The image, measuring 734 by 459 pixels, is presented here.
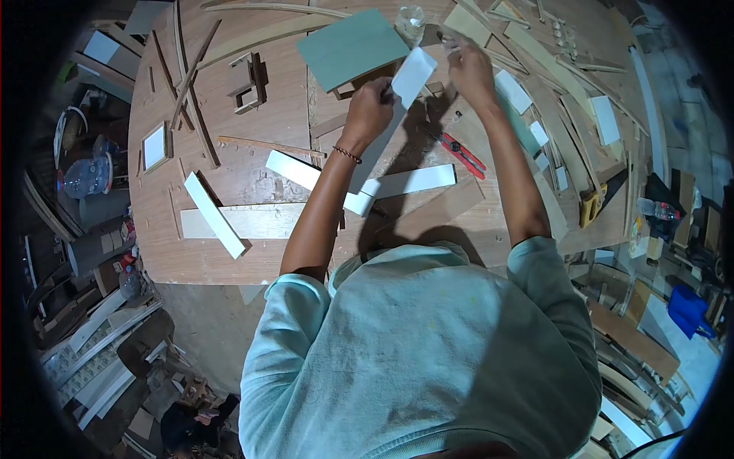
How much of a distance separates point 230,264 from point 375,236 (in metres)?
0.408

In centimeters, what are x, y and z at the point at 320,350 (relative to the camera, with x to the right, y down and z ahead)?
(-5.5, 10.6, 19.7)

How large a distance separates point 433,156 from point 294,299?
15.79 inches

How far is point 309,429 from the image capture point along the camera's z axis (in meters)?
0.139

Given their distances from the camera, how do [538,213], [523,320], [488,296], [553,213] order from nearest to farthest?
[523,320], [488,296], [538,213], [553,213]

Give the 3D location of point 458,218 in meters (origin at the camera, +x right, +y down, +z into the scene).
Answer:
(0.182, -0.044, 0.528)

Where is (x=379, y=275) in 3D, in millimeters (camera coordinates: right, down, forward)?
(-1, 47, 290)

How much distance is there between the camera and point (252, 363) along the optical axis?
0.598 ft

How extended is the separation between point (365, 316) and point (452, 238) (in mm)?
353

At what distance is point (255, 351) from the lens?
0.638ft

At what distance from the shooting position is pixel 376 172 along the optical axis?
0.491m

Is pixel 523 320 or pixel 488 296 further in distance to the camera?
pixel 488 296

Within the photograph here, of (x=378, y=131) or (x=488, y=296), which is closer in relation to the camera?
(x=488, y=296)

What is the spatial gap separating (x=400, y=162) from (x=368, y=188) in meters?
0.089

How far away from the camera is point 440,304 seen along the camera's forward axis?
0.247 metres

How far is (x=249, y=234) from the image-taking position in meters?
0.505

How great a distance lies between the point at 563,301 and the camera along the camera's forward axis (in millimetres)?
198

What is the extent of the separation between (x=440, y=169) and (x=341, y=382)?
43.5cm

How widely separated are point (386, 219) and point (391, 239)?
0.145 ft

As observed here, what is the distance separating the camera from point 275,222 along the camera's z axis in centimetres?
50.0

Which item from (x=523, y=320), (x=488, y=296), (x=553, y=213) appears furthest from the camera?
(x=553, y=213)

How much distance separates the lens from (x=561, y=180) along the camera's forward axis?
0.490 meters
